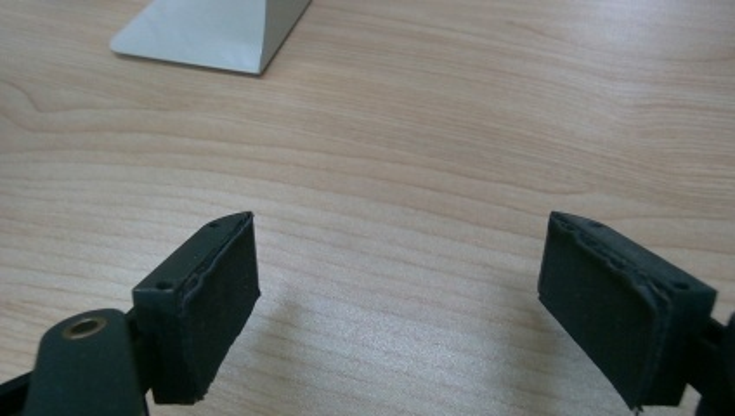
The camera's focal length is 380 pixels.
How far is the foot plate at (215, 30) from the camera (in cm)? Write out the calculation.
Physical size ≈ 8.5 cm
Opposite edges: (113, 38), (285, 38)
Size in the image = 285 - 113 = 172 px
Distance from the camera = focal length × physical size / size in the image = 380 × 8.5 / 172 = 18.8 cm
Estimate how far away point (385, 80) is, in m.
0.160
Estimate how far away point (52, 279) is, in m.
0.119
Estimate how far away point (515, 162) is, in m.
0.135
